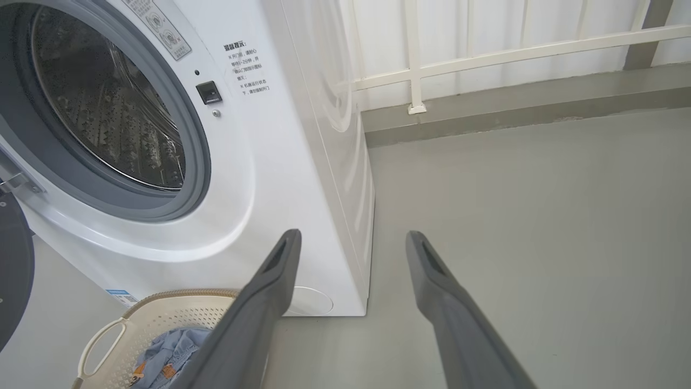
Input: From this vantage point, how far off is pixel 367,53?
A) 88.4 inches B) 23.5 inches C) 36.6 inches D) 56.9 inches
Output: C
Input: More than 20 inches between the camera and pixel 265,44?
A) Yes B) No
Output: B
Input: Distance, pixel 367,53 to pixel 154,15?
A) 14.7 inches B) 31.6 inches C) 6.9 inches D) 67.9 inches
Output: B
